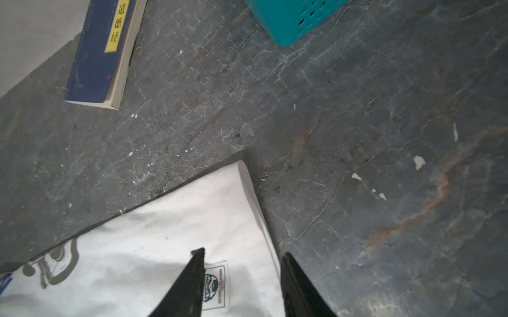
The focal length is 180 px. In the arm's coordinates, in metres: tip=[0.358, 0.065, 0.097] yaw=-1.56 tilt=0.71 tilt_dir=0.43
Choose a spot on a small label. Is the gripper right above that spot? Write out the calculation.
Small label: pixel (216, 285)
Spot straight below the gripper: (271, 227)
Error right in the image ≈ -0.059 m
Error up in the image ≈ -0.058 m
Image right, in the arm's axes = (cos(yaw), sin(yaw)) = (cos(-1.56), sin(-1.56)) = (0.011, -1.000)
Image up, in the arm's axes = (-sin(yaw), cos(yaw)) = (1.000, 0.011)
Move = error right × image right + error up × image up = -0.059 × (0.011, -1.000) + (-0.058) × (1.000, 0.011) = (-0.059, 0.058) m
New position = tip + move = (0.358, 0.065) + (-0.059, 0.058) = (0.299, 0.123) m
Distance to move = √((-0.059)² + 0.058²) = 0.083 m
Lined up (within 0.02 m)? 0.083 ≥ 0.02, so no
